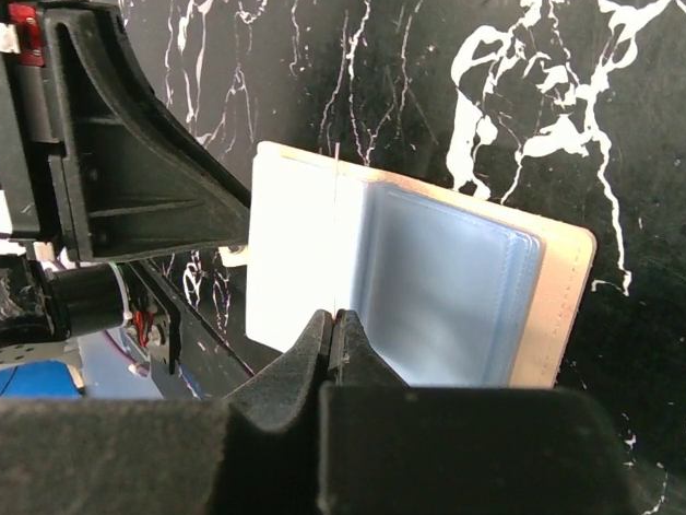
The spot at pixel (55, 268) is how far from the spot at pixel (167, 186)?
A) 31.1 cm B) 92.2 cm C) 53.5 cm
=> A
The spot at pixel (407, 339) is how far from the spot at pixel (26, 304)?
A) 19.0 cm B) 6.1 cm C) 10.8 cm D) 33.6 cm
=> D
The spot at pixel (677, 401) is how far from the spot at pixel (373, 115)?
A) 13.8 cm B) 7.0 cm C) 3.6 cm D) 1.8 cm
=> A
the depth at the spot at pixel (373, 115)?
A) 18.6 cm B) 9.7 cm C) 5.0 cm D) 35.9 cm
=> A
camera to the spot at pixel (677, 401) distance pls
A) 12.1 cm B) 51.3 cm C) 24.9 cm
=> A
